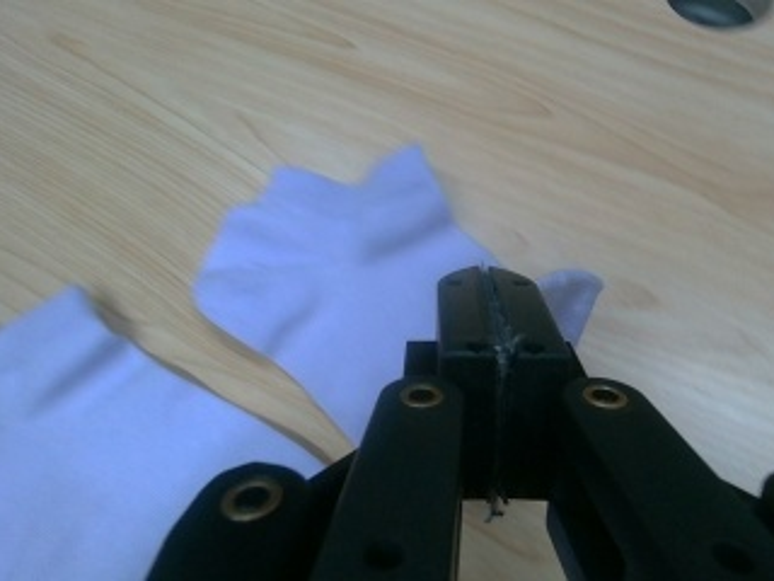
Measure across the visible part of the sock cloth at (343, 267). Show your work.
Actual size ≈ 8.7 cm
Edges: (268, 356), (428, 168)
Size in pixels = √((428 − 268)² + (356 − 168)²) = 247 px
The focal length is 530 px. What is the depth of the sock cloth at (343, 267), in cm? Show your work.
Depth = focal length × actual size / size in pixels = 530 × 8.7 / 247 = 18.7 cm
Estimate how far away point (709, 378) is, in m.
0.175
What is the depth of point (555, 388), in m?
0.077
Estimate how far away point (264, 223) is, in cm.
19.9
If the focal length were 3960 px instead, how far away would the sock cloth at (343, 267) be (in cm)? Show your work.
Depth = focal length × actual size / size in pixels = 3960 × 8.7 / 247 = 139.5 cm
